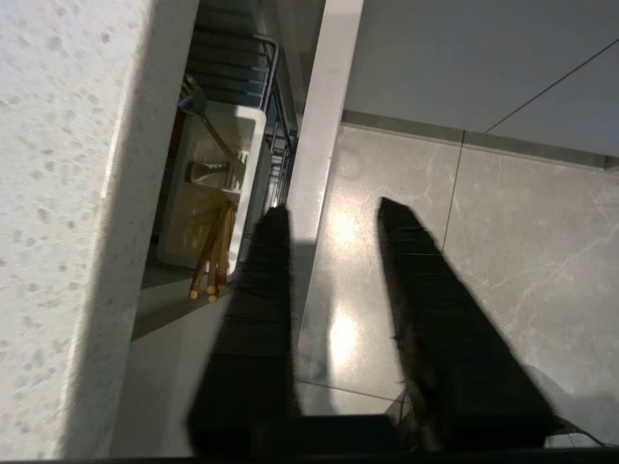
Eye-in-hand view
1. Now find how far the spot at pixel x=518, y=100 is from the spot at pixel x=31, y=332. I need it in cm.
74.4 cm
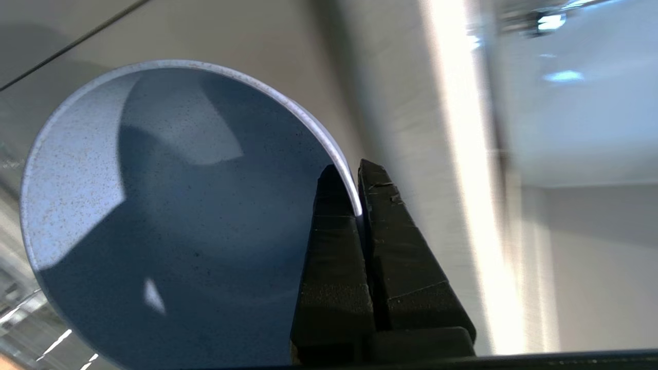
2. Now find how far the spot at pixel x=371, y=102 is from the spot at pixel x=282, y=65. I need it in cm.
7.1 cm
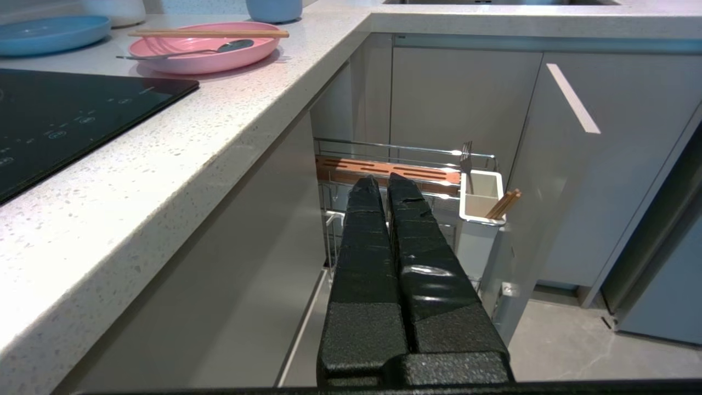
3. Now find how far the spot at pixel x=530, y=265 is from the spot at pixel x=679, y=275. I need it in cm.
55.3 cm
